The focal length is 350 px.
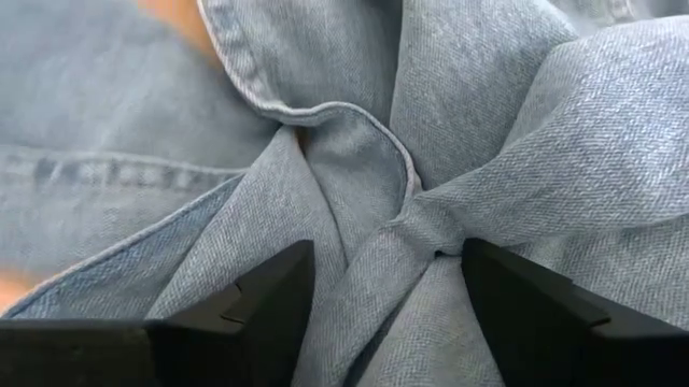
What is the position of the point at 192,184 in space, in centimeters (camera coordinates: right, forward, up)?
(-5.4, 12.0, 0.5)

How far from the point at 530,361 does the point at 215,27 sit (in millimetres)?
138

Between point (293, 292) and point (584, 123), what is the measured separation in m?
0.08

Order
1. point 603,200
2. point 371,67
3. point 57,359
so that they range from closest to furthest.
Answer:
point 57,359 → point 603,200 → point 371,67

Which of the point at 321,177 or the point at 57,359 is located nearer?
the point at 57,359

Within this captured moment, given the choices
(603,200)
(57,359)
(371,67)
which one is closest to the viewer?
(57,359)

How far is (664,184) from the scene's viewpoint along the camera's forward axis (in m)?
0.07

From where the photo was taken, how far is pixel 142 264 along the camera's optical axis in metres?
0.10

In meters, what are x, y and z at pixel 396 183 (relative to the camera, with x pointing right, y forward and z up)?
(0.016, 0.117, 0.005)

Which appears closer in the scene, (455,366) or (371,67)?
(455,366)

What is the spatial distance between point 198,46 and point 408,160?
3.88 inches

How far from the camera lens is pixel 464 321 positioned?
0.09m

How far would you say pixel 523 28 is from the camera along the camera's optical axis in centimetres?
9.4

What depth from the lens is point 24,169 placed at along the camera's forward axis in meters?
0.11

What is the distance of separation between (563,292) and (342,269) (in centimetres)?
6.3

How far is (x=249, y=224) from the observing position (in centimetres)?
9.9

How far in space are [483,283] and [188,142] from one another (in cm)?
10.8

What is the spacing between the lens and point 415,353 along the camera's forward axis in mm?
87

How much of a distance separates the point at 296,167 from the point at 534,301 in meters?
0.08

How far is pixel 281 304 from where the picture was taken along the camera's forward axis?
0.249 feet

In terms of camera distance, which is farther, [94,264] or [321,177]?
[321,177]

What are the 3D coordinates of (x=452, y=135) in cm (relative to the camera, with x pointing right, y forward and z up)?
(3.2, 10.5, 1.9)

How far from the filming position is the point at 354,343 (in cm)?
9.5
